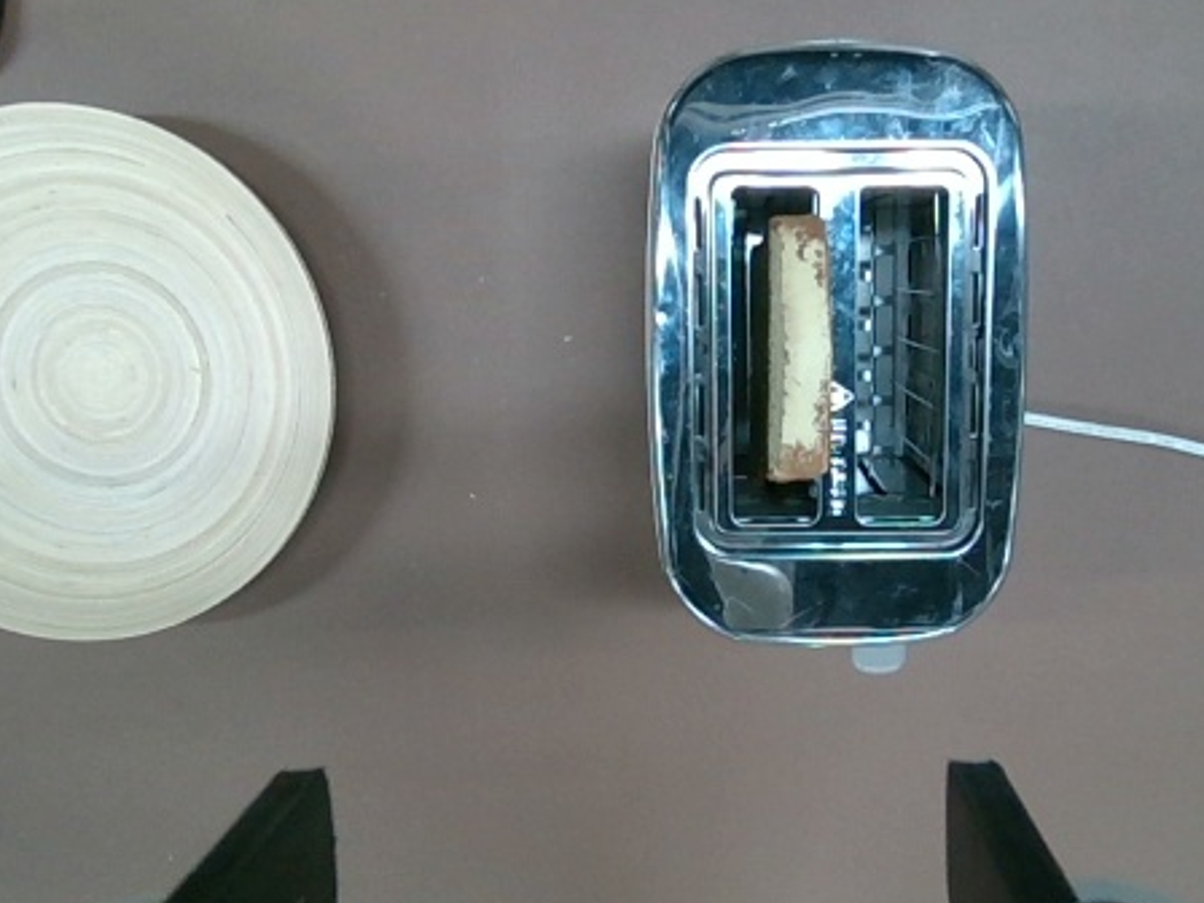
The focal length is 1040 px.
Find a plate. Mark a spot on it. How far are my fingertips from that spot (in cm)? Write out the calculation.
Where the fingertips would meet: pixel (642, 783), depth ≈ 16.4 cm
Plate: pixel (92, 361), depth ≈ 59.1 cm
Forward = object depth - fingertip depth = 59.1 - 16.4 = 42.7 cm
Right of the fingertips ≈ -34.3 cm
Down from the fingertips ≈ -8.5 cm
Distance = √(forward² + right² + down²) = √(42.7² + (-34.3)² + (-8.5)²) = 55.4 cm
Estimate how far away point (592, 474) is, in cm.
61.7
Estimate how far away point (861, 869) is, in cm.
64.3
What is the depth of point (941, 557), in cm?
43.6
